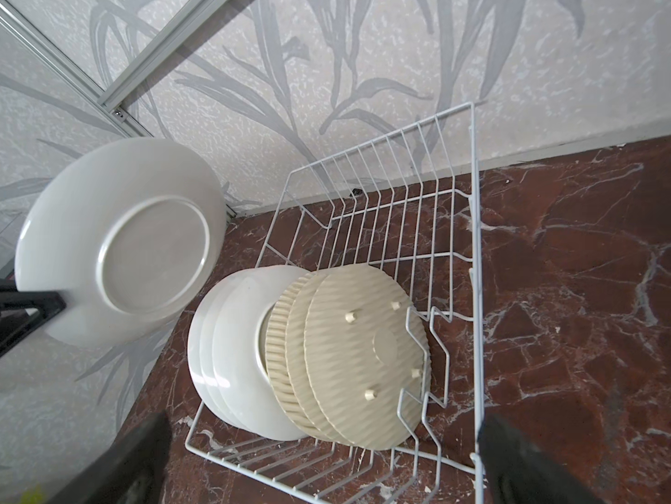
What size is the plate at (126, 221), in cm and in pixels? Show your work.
True size ≈ 16.7 cm
Edges: (73, 162), (171, 318)
Size in pixels = sqrt((171 - 73)^2 + (318 - 162)^2) = 184 px
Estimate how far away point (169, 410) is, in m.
0.62
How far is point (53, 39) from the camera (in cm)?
64.8
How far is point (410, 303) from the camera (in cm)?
38.6
